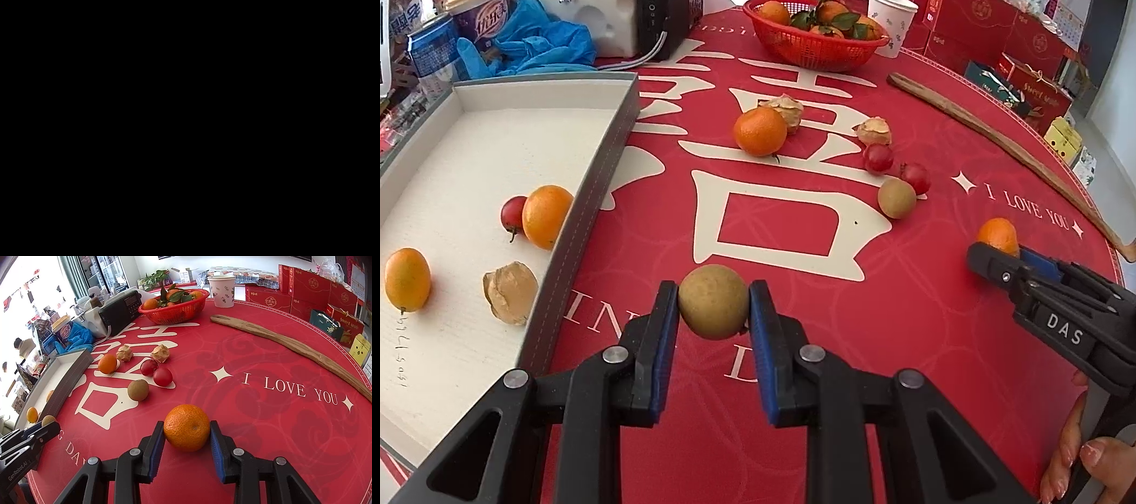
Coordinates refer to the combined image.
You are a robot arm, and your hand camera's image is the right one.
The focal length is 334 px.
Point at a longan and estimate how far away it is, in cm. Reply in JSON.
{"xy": [713, 308], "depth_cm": 10.4}
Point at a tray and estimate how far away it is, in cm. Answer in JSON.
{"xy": [590, 186], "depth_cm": 17.7}
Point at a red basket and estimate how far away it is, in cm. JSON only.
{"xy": [815, 47], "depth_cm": 28.8}
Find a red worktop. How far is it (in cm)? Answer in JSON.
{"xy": [873, 330], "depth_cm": 15.0}
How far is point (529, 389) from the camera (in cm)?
6.1
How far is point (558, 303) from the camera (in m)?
0.145
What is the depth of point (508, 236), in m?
0.179
